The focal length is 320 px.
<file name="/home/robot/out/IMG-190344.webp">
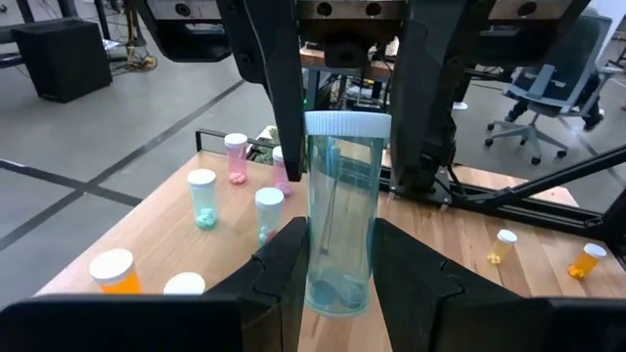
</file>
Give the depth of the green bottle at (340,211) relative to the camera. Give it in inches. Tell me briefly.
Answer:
About 3.9 in.
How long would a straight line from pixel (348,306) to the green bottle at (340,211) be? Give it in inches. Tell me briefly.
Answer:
Around 1.2 in, point to point.
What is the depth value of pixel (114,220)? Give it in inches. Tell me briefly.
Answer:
That's 64.8 in.
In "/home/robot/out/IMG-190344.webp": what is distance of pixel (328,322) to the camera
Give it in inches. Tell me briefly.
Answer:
16.6 in or so.
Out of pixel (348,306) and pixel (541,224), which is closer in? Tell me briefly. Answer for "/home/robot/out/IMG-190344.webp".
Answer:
That would be pixel (348,306).
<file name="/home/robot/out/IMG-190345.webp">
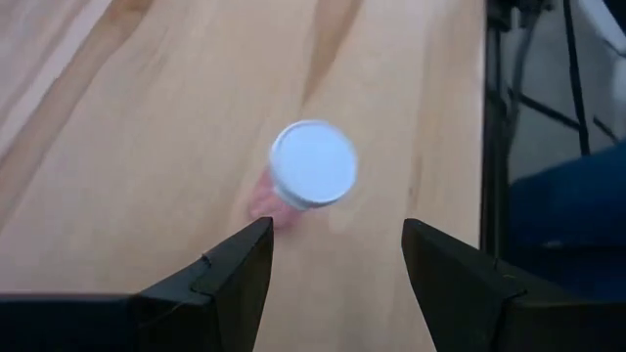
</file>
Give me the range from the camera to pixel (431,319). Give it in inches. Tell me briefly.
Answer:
About 3.4 in.
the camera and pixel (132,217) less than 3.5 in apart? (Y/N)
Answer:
N
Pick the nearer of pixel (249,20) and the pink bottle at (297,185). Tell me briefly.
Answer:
Looks like the pink bottle at (297,185).
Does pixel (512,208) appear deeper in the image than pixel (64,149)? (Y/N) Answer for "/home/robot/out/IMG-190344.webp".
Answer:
N
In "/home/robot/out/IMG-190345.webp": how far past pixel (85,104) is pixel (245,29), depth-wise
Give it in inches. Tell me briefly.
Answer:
I'd say 1.7 in.
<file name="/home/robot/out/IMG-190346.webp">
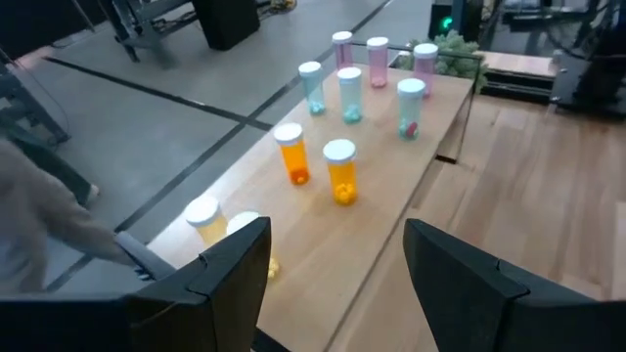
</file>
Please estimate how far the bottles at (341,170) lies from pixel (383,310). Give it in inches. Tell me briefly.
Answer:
About 7.8 in, straight-line.
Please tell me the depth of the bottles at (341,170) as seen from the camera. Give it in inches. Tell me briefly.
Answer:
Estimated at 10.7 in.
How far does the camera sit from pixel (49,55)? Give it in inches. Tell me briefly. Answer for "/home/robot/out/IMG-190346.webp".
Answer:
Maybe 151.6 in.
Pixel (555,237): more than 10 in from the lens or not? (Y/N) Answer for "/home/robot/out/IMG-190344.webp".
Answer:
Y
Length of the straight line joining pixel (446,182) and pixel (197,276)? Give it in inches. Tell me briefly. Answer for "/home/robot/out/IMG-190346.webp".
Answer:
About 19.0 in apart.
